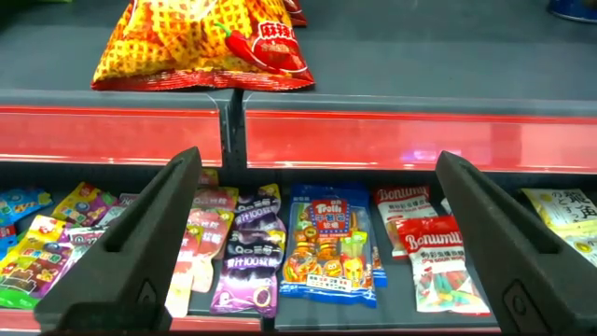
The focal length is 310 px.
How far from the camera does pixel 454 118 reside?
0.21m

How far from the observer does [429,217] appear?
0.62 m

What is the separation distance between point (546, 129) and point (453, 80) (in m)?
0.07

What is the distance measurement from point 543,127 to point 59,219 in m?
0.74

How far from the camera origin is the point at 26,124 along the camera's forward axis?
0.697ft

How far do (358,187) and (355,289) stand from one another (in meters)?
0.23

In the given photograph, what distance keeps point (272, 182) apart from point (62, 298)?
61.8 centimetres

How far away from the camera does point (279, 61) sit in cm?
21.2

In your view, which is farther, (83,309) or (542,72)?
(542,72)

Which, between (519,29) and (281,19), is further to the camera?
(519,29)

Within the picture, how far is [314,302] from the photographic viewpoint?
508mm

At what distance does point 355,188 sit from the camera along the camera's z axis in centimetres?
67.1

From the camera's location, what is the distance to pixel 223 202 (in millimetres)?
645

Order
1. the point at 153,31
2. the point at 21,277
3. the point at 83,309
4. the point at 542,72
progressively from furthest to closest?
the point at 21,277, the point at 542,72, the point at 153,31, the point at 83,309

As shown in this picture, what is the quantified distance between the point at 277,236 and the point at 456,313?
0.34 metres

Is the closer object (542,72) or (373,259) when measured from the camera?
(542,72)

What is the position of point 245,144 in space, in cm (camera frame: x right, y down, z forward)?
(-3.8, -2.1, 22.4)

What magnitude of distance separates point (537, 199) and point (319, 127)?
0.63 m

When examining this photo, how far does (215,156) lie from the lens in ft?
0.73

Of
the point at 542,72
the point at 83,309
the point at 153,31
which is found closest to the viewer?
the point at 83,309

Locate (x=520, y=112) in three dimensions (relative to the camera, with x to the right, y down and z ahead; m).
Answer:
(0.156, -0.042, 0.212)

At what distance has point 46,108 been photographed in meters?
0.21

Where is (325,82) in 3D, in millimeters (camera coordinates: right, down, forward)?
(21, -70, 236)
